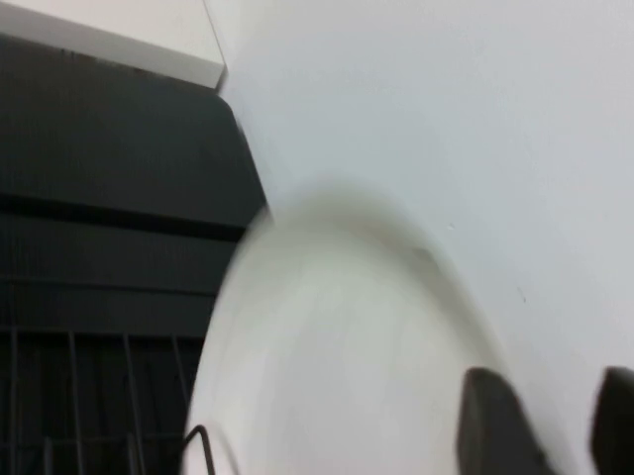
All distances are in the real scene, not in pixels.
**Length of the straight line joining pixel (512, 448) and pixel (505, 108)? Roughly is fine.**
Around 30cm.

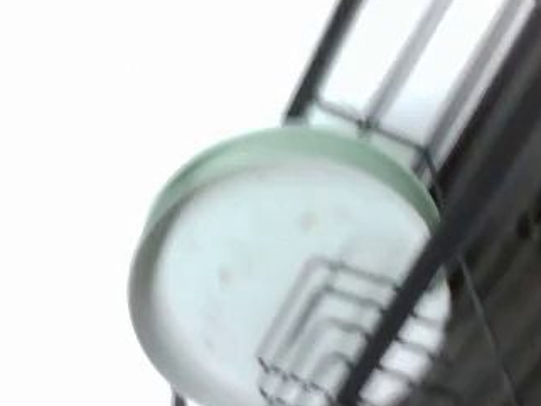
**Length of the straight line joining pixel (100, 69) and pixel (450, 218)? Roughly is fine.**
Around 34cm.

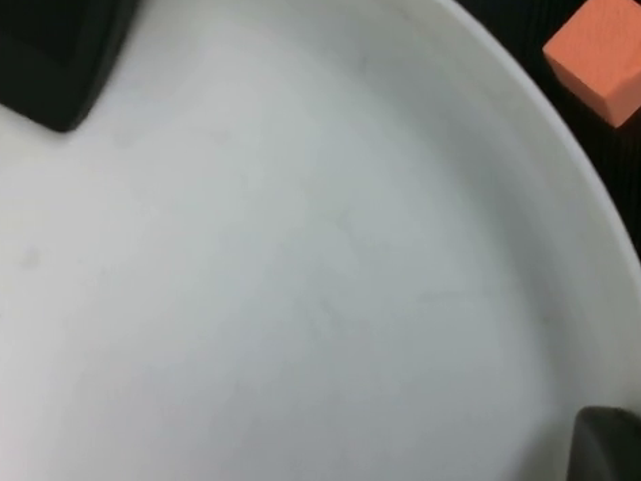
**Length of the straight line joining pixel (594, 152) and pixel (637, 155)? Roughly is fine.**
Around 2cm.

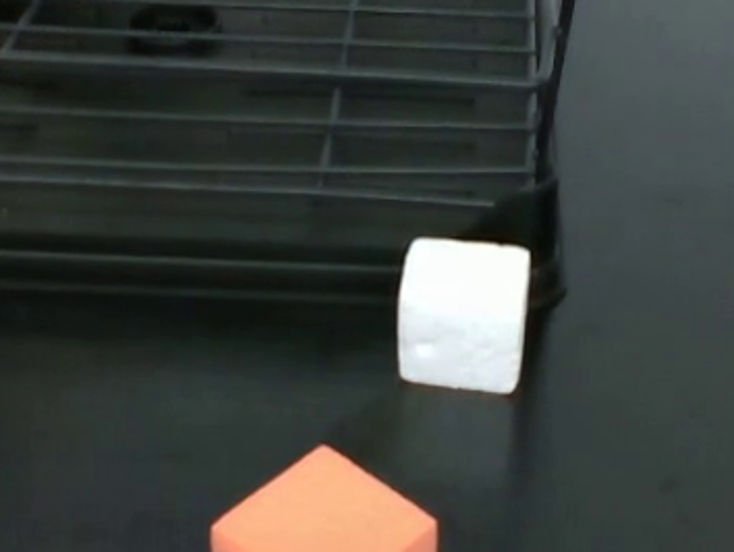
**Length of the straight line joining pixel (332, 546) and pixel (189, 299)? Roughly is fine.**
Around 15cm.

